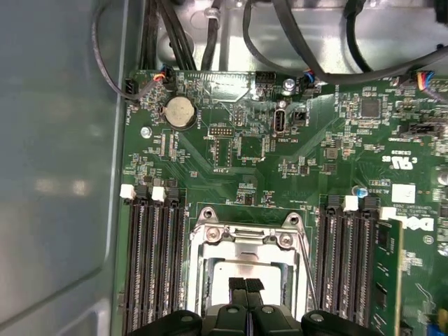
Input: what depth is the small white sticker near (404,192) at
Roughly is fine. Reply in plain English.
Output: The z-distance from the camera to the small white sticker near (404,192) is 17 centimeters.
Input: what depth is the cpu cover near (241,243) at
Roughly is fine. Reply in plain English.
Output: The camera sees the cpu cover near (241,243) at a depth of 17 centimeters.
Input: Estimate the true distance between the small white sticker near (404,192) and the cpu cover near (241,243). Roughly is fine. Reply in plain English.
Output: The straight-line distance between the small white sticker near (404,192) and the cpu cover near (241,243) is 11 centimeters.
